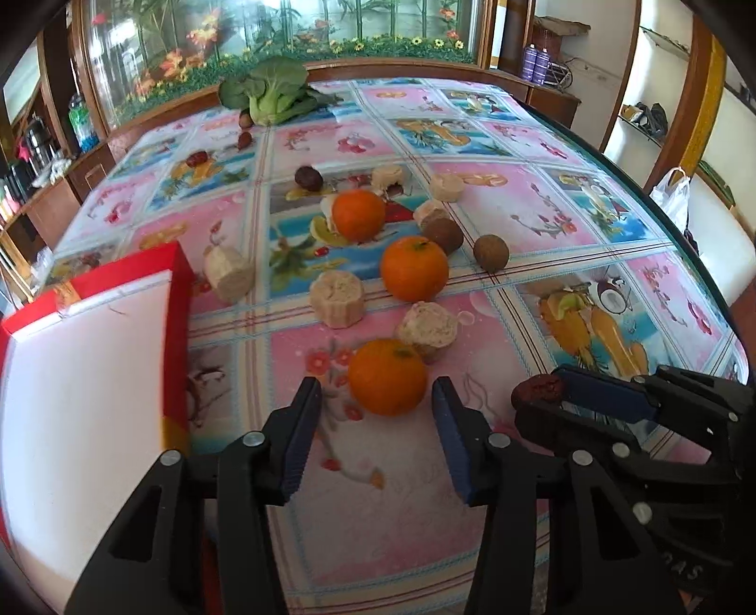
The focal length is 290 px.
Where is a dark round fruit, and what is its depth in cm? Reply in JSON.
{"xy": [308, 178], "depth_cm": 20.9}
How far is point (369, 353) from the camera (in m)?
0.110
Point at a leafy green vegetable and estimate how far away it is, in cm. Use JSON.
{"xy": [274, 90], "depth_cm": 28.5}
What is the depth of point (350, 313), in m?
0.144
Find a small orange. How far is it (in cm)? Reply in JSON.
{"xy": [387, 374], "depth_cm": 10.3}
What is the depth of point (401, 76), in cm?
96.8
